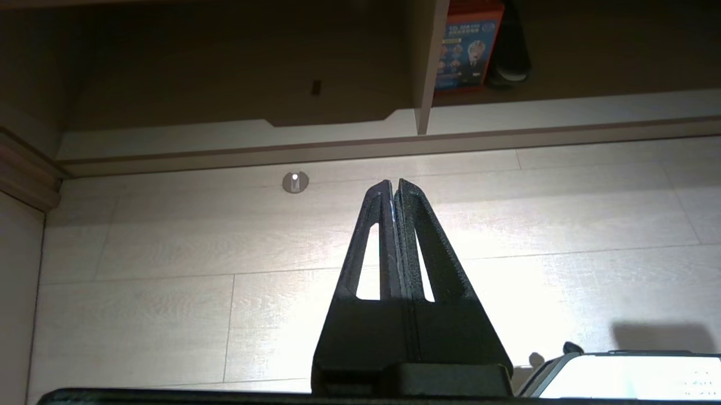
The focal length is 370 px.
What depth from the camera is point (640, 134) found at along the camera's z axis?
2.611 feet

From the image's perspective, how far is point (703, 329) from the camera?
65.3 cm

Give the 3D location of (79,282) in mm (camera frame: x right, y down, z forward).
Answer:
(-576, 157, 742)

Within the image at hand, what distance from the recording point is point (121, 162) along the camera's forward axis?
2.581 feet

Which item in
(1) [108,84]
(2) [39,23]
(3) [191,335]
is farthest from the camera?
(1) [108,84]

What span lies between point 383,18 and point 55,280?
3.089ft

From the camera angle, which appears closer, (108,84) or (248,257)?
(248,257)

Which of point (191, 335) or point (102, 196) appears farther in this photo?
point (102, 196)

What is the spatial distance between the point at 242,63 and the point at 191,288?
0.528m

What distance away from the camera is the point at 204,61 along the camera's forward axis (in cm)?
88.2

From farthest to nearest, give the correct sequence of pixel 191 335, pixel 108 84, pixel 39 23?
pixel 108 84, pixel 39 23, pixel 191 335

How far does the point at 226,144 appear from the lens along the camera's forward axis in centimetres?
77.5

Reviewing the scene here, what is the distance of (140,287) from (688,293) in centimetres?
105.1

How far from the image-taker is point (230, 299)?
0.713 m

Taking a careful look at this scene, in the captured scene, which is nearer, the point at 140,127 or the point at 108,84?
the point at 140,127

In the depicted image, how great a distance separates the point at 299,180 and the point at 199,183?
0.739 ft

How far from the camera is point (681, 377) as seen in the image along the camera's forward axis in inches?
15.90

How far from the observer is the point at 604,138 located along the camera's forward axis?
2.647ft

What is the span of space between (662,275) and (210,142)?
0.938m

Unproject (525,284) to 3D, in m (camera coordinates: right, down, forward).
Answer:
(0.314, 0.152, 0.702)

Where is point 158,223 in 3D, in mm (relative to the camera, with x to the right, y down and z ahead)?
(-436, 37, 784)

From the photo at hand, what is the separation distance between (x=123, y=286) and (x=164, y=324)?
0.126 m

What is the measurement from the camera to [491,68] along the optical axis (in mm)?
771
